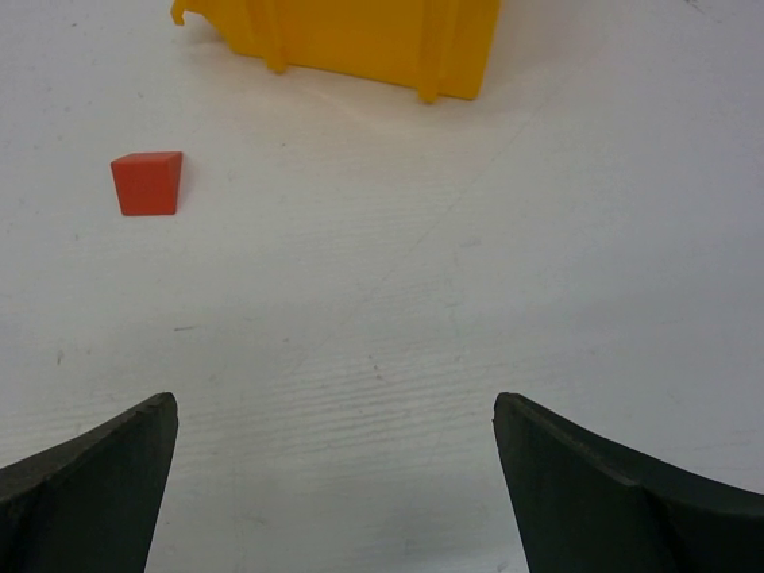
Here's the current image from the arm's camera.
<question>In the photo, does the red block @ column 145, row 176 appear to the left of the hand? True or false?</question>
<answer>True.</answer>
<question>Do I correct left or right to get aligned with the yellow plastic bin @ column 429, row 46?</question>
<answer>Right.</answer>
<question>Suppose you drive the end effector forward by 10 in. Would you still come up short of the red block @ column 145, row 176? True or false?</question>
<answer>False.</answer>
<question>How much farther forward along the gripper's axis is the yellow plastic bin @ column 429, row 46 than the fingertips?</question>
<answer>Approximately 18.8 cm.</answer>
